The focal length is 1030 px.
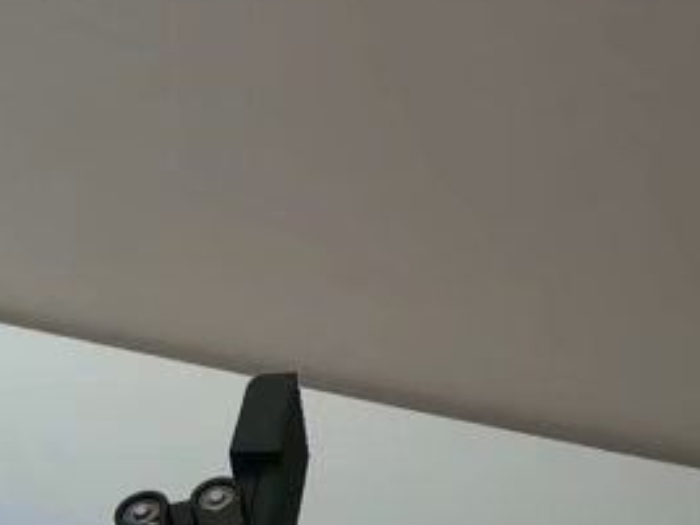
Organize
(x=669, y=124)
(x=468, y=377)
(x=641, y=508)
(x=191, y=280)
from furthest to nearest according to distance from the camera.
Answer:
(x=191, y=280)
(x=468, y=377)
(x=641, y=508)
(x=669, y=124)

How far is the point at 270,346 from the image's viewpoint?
58.4cm

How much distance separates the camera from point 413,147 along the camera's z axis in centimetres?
47.2

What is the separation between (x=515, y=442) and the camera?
48.5 cm

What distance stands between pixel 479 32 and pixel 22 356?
0.293m

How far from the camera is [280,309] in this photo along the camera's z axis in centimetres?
56.6

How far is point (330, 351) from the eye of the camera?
22.19 inches

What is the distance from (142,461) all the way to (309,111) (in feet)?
0.573

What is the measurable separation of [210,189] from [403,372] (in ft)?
0.450

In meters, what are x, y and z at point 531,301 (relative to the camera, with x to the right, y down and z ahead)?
(0.085, 0.018, 0.482)

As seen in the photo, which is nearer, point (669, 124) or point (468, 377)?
point (669, 124)

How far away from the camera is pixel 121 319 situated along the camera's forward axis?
61.5cm

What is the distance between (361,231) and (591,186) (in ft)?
0.410

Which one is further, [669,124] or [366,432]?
[366,432]

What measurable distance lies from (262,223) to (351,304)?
62 millimetres

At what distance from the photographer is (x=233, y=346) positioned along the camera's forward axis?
59.7cm

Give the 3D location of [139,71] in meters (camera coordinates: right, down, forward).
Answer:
(-0.106, -0.098, 0.534)

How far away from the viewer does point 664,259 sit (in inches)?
17.15

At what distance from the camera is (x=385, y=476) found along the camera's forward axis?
472 mm

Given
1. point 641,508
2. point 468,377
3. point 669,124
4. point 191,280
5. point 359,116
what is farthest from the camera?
point 191,280

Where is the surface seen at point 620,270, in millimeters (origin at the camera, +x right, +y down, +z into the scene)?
(120, 4, 449)

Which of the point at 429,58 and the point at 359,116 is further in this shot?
the point at 359,116
